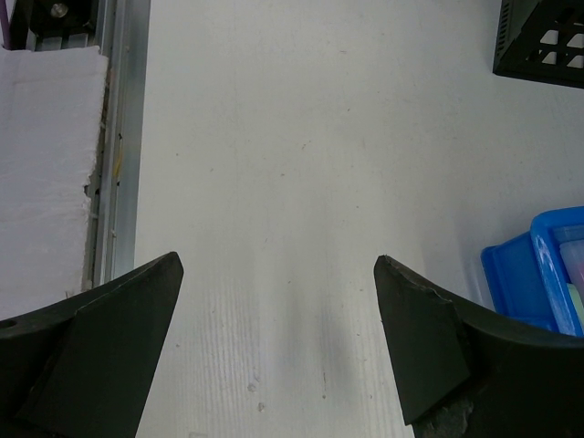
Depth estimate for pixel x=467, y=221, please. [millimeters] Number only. 297
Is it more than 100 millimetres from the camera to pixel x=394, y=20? yes
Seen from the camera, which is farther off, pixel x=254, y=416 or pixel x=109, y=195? pixel x=109, y=195
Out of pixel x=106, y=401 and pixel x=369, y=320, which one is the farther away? pixel x=369, y=320
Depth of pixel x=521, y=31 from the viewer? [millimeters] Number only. 288
